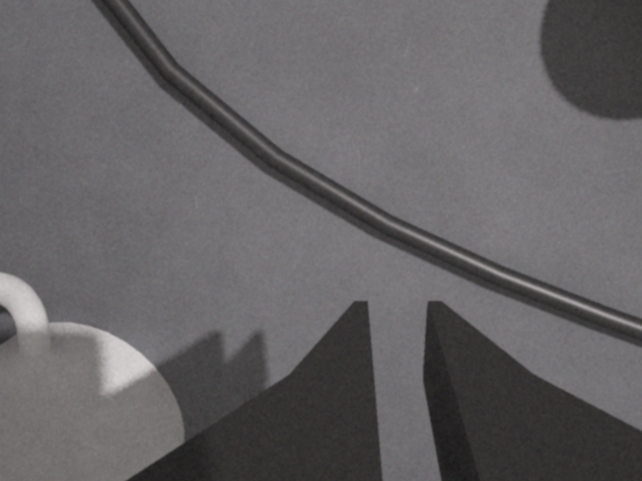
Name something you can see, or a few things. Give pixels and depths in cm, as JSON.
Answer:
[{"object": "mug", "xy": [38, 398], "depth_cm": 19.1}]

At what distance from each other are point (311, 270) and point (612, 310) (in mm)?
98

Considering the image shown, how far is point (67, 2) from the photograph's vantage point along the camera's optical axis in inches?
7.67

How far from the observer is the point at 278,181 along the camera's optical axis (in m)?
0.199

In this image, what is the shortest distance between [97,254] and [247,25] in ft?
0.328

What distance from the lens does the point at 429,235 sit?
18.8 cm

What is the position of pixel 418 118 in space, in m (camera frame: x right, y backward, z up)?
(0.030, -0.183, 0.038)

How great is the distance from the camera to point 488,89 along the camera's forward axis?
0.577ft

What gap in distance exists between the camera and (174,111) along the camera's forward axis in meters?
0.199

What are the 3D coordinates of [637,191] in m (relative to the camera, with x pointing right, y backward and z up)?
(0.096, -0.176, 0.015)

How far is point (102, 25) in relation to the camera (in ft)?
0.639

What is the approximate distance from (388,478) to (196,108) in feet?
0.502

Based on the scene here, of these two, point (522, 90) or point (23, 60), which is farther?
point (23, 60)

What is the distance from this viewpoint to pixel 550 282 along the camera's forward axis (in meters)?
0.190

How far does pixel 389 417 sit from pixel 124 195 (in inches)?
4.90

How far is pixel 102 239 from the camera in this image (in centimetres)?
21.9
